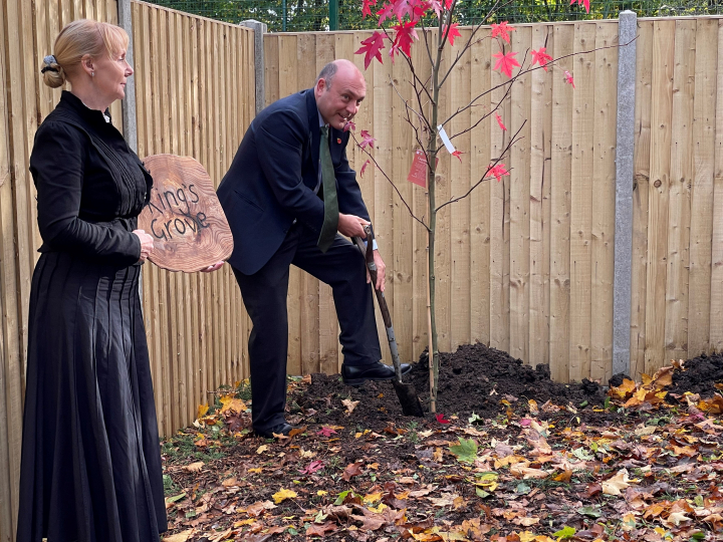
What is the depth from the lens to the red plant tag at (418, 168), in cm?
477.3
